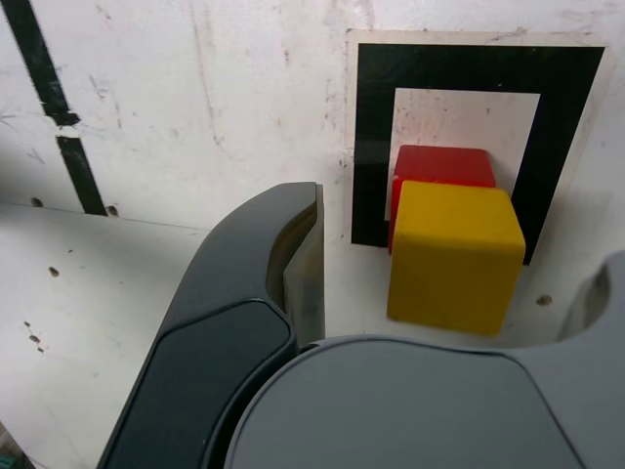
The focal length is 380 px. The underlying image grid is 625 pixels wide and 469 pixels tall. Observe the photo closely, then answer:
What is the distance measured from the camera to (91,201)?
0.26 m

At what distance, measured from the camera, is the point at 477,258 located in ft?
0.39

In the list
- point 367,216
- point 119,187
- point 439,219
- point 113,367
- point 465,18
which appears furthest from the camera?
point 113,367

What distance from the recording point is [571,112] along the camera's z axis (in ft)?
0.53

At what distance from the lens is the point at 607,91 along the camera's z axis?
0.504 feet

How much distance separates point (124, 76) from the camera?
0.20m

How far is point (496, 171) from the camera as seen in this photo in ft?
0.59

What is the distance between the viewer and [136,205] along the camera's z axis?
0.825 ft

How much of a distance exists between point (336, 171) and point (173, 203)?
109mm

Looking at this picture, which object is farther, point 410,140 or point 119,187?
point 119,187

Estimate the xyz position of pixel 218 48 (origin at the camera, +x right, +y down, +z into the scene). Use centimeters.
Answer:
(-4.4, -9.1, 18.4)

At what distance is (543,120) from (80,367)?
442mm

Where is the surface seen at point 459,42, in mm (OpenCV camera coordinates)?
(63, -80, 158)

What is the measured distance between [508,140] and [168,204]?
0.20m

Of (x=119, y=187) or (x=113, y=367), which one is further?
(x=113, y=367)

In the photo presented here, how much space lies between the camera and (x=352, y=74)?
0.17m

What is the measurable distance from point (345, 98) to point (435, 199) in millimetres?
74

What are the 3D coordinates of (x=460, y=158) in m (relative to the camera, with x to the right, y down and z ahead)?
(0.067, -0.034, 0.168)

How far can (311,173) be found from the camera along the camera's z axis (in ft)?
0.68

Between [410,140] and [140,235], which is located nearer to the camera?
[410,140]

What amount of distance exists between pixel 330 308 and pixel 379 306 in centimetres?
3.3

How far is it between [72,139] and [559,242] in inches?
11.22

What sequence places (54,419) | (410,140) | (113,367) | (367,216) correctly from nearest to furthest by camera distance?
(410,140), (367,216), (113,367), (54,419)
